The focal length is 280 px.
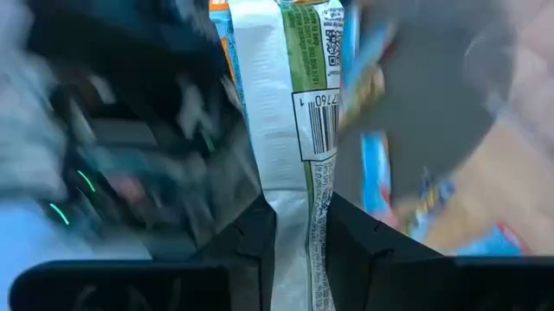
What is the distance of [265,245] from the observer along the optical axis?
0.214ft

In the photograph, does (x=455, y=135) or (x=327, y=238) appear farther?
(x=455, y=135)

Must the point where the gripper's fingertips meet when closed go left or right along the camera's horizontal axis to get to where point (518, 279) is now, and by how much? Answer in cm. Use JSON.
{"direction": "right", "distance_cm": 2.0}

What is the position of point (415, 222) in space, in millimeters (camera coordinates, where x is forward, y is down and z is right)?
(341, 81, 168)

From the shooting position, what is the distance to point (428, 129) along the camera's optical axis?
0.361 meters

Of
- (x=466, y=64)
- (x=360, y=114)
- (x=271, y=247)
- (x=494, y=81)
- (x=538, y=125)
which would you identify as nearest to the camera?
(x=271, y=247)

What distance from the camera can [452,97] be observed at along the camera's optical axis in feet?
1.139

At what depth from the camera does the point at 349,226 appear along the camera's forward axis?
0.074 meters

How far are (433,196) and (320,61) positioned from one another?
1.046ft

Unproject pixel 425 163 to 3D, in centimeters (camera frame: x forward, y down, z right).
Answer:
(35.3, 1.0, 18.7)

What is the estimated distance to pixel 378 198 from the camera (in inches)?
15.17

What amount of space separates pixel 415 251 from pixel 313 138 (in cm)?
3.9

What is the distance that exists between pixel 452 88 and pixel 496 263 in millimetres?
381

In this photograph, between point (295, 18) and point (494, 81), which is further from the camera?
point (494, 81)

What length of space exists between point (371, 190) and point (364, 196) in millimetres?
15

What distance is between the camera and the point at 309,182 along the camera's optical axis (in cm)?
8.6

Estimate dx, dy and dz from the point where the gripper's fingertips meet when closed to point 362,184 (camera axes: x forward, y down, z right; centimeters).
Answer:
(30.8, 2.4, 11.7)

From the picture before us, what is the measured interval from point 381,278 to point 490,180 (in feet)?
1.032

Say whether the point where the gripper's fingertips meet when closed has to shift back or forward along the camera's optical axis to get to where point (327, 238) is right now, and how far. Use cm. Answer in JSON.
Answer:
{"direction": "back", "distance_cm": 2.0}

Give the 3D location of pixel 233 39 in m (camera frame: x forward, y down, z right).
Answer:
(0.080, -0.033, -0.012)

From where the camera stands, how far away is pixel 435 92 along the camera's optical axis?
0.365m

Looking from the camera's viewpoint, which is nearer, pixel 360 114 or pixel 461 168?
pixel 461 168

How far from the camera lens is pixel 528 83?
29.1cm

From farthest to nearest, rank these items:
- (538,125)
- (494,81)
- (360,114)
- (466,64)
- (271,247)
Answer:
1. (360,114)
2. (466,64)
3. (494,81)
4. (538,125)
5. (271,247)

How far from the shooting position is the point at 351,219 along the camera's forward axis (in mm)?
78

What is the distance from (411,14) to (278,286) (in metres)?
0.467

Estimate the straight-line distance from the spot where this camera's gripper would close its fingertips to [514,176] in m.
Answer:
0.286
